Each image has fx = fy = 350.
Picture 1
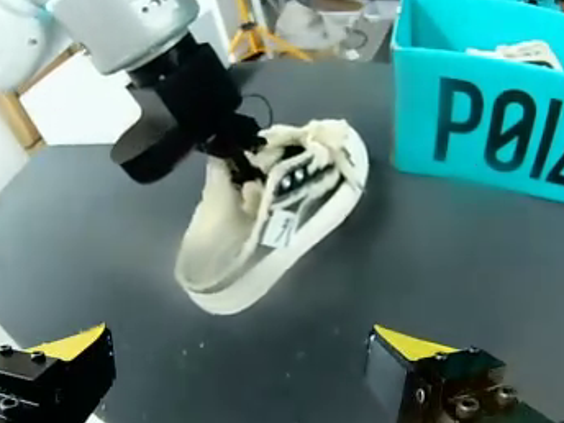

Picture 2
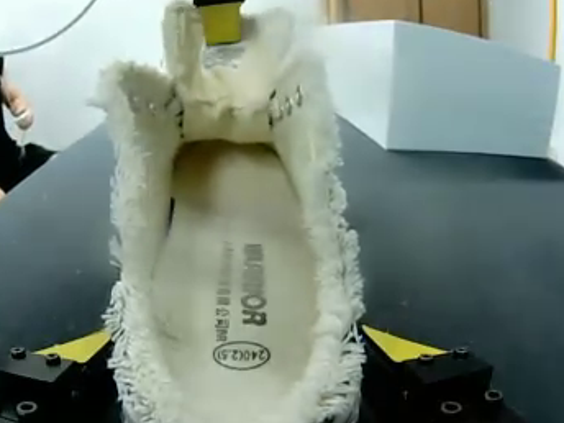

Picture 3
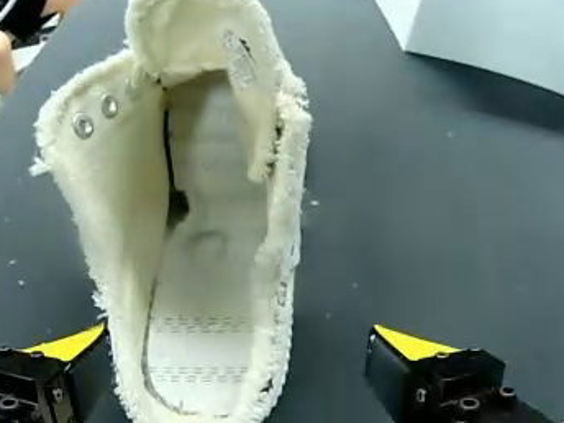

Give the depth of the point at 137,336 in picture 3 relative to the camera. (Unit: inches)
5.1 inches
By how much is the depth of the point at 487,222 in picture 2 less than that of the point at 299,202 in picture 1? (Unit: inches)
3.6 inches
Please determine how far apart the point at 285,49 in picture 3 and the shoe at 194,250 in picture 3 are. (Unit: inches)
7.9 inches
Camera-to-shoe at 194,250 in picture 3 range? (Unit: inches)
6.9 inches
